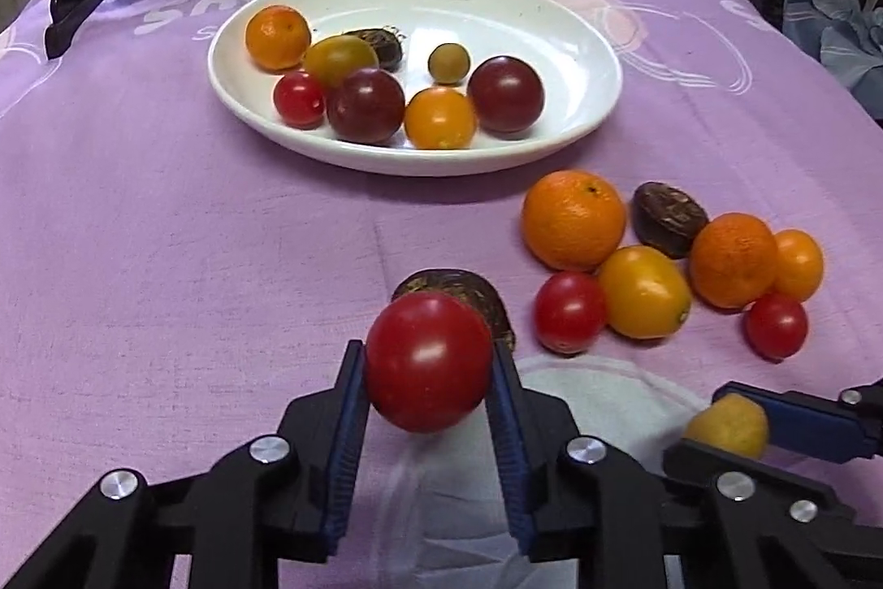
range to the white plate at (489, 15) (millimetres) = 364
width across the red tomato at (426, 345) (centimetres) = 2.8
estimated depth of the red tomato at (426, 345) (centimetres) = 10.4
